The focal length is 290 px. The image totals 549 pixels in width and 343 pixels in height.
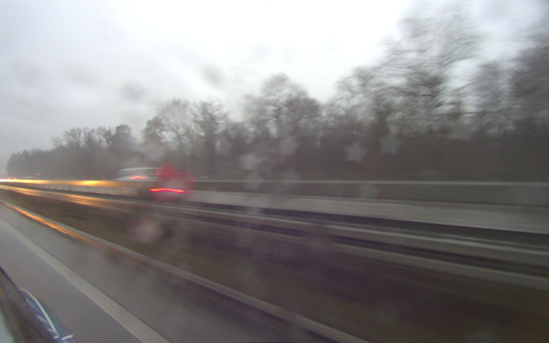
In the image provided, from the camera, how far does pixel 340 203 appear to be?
3.56 meters

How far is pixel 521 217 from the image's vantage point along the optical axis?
2.62 meters

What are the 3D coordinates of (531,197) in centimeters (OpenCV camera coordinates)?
(217, 22, 237)

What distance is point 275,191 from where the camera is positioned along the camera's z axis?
4.25 metres

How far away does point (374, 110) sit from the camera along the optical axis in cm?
3785

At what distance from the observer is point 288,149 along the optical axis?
38904 mm

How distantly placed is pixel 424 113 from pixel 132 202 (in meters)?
25.1

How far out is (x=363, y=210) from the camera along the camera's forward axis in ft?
11.4

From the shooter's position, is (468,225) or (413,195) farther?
(468,225)

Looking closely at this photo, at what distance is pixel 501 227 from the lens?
9.70 feet

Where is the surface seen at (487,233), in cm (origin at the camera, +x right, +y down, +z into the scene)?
(206, 58, 270)

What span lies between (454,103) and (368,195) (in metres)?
24.4

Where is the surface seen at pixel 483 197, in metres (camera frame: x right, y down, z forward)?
(1.94, 0.24, 2.59)

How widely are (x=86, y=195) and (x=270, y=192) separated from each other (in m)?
9.46

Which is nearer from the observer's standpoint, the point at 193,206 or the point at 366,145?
the point at 193,206

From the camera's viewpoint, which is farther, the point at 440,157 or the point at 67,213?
the point at 440,157

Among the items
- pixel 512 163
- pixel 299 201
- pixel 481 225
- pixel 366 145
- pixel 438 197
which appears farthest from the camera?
pixel 366 145

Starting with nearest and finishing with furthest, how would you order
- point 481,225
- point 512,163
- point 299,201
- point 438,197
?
point 512,163 < point 438,197 < point 481,225 < point 299,201

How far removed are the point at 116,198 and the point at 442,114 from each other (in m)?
28.1

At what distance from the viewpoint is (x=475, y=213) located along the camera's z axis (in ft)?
9.24

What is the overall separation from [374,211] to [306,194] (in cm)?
89

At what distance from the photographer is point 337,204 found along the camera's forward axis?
11.8 feet

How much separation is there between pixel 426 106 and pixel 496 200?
25515 mm
